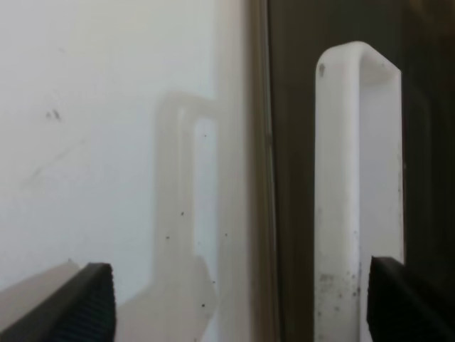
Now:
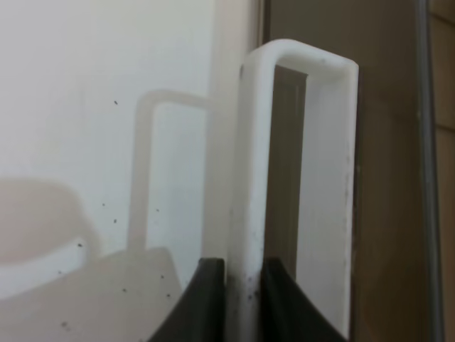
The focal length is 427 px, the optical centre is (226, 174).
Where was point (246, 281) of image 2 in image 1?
moved
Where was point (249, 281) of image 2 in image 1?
moved
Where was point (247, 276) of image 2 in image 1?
moved
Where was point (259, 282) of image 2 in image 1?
on the gripper
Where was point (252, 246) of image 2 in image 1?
moved
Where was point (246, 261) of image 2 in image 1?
moved
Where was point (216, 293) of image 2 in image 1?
on the gripper
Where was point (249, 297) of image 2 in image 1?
moved
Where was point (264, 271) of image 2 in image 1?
on the gripper
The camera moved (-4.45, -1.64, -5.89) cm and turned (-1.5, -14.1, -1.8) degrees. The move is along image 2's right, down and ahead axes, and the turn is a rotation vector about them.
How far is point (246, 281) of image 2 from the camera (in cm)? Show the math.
Match in image 1: it moved, so can't triangulate
Estimated depth ≈ 10.2 cm
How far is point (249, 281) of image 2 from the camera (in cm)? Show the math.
Match in image 1: it moved, so can't triangulate
Estimated depth ≈ 10.2 cm
